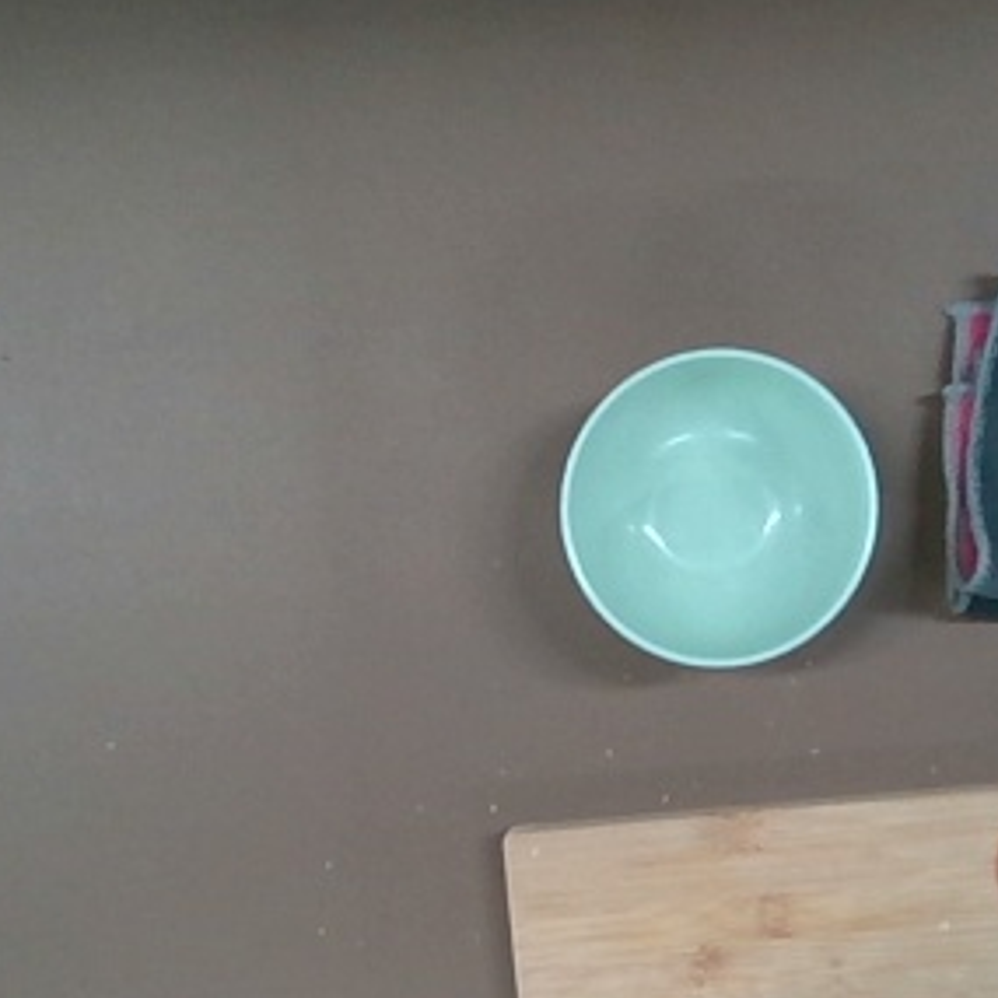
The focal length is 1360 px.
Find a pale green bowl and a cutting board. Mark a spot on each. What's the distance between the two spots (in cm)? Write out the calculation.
Pale green bowl: pixel (719, 491), depth ~ 55.2 cm
Cutting board: pixel (758, 989), depth ~ 57.1 cm
Offset in the image plane ~ 20.8 cm
Depth offset = 57.1 - 55.2 = 1.9 cm
Total distance = sqrt(offset in the image plane**2 + depth offset**2) = sqrt(20.8**2 + 1.9**2) = 20.9 cm
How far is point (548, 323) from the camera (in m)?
0.564
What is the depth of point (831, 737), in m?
0.575
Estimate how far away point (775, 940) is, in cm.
56.9
